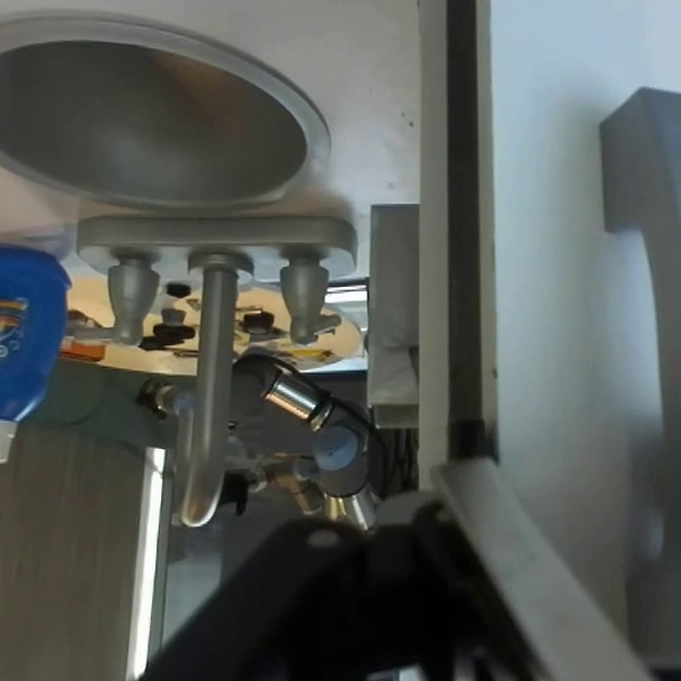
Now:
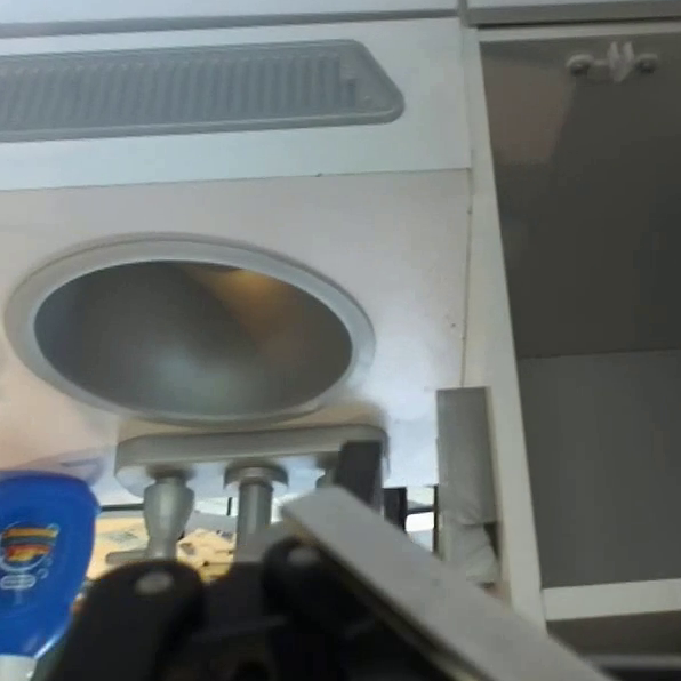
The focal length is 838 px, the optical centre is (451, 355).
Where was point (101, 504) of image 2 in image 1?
[70, 279]
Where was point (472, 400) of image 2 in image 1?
[404, 219]
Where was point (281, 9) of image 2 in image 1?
out of view
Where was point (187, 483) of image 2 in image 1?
[152, 266]
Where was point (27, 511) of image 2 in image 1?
out of view
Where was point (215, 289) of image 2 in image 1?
[155, 73]
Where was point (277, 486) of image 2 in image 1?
[242, 274]
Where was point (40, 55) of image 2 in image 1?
out of view
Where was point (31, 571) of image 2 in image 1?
[3, 342]
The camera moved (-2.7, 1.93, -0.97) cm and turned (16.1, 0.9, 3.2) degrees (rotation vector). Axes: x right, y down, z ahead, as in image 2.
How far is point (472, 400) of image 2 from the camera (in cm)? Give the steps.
In image 1: (404, 219)
Lens distortion: small
Without the rotation = (404, 219) rotated by (-16.1, -0.9, -3.2) degrees = (390, 459)
Parallax in x = 390 - 472 = -82 px
Pixels from centre = 390 - 451 = -61 px
Depth = (focal length · move right - pixels from centre · move ahead) / parallax = (838 · (-2.7) - (-61) · (-0.97)) / (-82) = (-2262.6 - 59.17) / (-82) = -2321.77 / (-82) = 28.3 cm
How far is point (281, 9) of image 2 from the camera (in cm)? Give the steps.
In image 1: out of view, so can't triangulate
Estimated depth ≈ 34.6 cm
